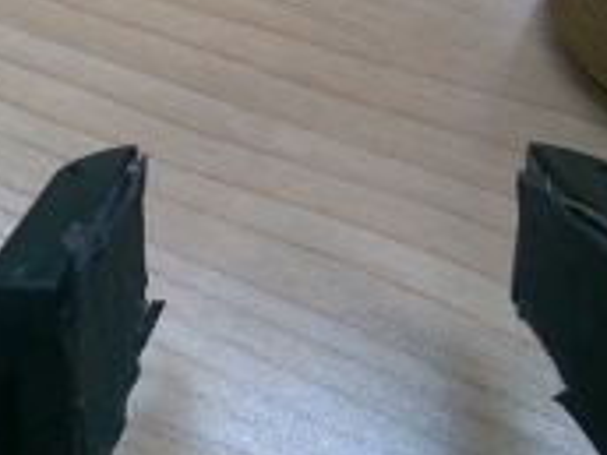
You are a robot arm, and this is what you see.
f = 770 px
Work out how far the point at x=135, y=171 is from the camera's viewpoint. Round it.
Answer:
0.09 meters from the camera.
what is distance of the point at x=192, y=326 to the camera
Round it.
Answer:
About 0.13 meters.
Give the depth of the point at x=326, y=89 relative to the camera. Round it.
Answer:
It's 0.15 meters away.
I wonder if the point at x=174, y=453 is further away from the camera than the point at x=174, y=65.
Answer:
Nope.
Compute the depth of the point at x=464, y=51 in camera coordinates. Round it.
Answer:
Its depth is about 0.16 meters.
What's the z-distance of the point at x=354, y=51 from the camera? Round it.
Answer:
About 0.16 meters.
